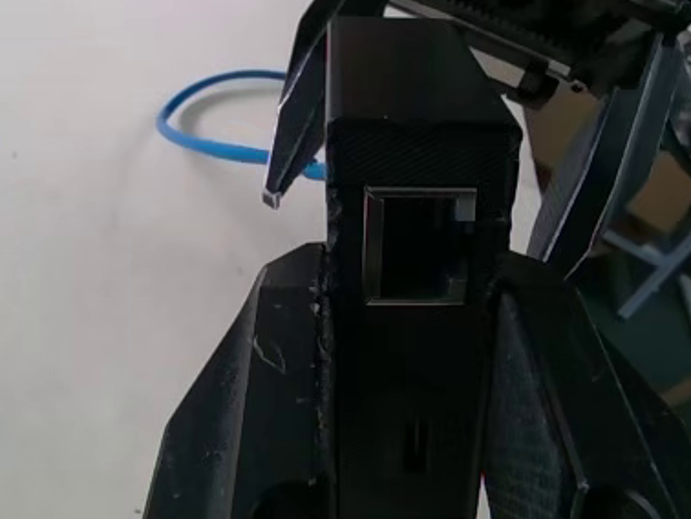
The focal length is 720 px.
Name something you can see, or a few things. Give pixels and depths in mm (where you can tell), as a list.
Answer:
- cable (223,150)
- box (412,134): 78 mm

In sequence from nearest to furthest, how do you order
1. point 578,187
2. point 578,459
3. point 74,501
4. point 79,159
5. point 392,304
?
1. point 578,459
2. point 392,304
3. point 578,187
4. point 74,501
5. point 79,159

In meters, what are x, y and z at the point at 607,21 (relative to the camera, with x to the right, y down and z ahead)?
(0.051, -0.047, 0.139)

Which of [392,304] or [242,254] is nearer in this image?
[392,304]

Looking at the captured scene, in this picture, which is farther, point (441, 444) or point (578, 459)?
point (441, 444)

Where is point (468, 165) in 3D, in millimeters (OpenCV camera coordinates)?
(14, -10, 79)

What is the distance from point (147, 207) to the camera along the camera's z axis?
0.300 meters

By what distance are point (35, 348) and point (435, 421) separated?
0.594 ft

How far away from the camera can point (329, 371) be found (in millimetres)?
75

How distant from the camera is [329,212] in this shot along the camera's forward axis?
81 mm

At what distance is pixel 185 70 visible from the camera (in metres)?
0.391

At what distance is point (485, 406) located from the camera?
3.45 inches

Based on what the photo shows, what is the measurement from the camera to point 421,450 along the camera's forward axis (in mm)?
90

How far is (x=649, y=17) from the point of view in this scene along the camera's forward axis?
0.133 meters

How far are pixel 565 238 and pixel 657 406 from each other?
6.6cm

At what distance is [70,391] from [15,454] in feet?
0.086

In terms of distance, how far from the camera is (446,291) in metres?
0.083
